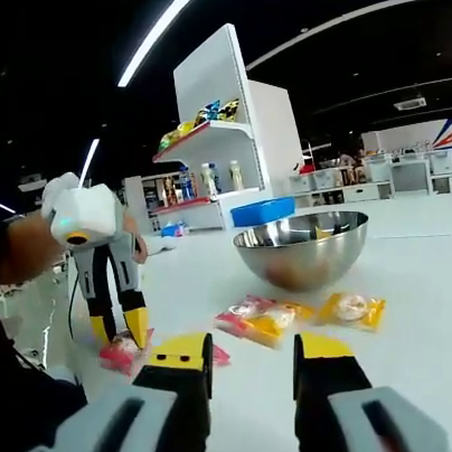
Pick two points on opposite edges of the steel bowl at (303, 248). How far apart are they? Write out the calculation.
True size ≈ 15.4 cm
Edges: (243, 259), (362, 247)
Size in the image = √((362 − 243)² + (259 − 247)²) = 120 px
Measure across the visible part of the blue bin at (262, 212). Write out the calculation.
True size ≈ 32.4 cm
Edges: (231, 220), (294, 204)
Size in the image = √((294 − 231)² + (220 − 204)²) = 65 px
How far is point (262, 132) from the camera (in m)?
3.04
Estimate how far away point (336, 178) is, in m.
2.53
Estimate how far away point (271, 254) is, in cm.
26.6
